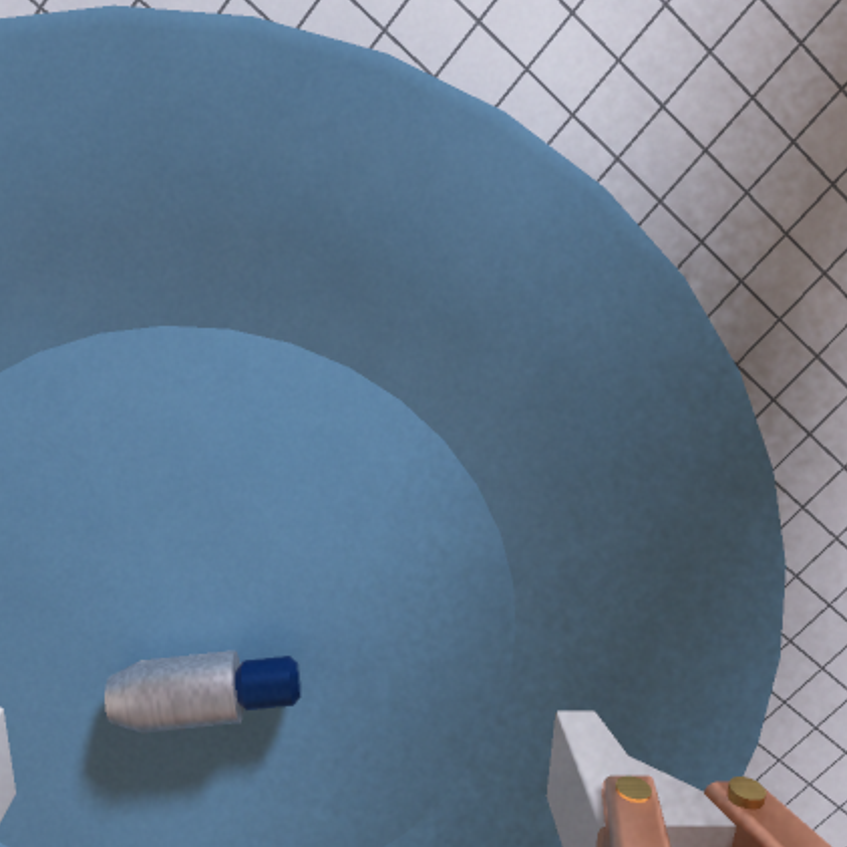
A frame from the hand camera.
Input: How far must I push the gripper forward so the fingertips line up with the plug at x=198, y=691? (Unit: centimetres) Return JSON.
Output: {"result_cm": 4.7}
Input: How far must I push the gripper forward so the fingertips line up with the surface at x=437, y=477? (Unit: centimetres) Return JSON.
Output: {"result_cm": 6.5}
Input: How far must I push the gripper forward so the fingertips line up with the plate at x=212, y=447? (Unit: centimetres) Return JSON.
Output: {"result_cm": 6.2}
Input: In the gripper's own coordinates, how far up or down is the plate at x=212, y=447 from its approach axis? (Unit: centimetres) Return JSON. Positive means down.
Output: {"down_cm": -3.1}
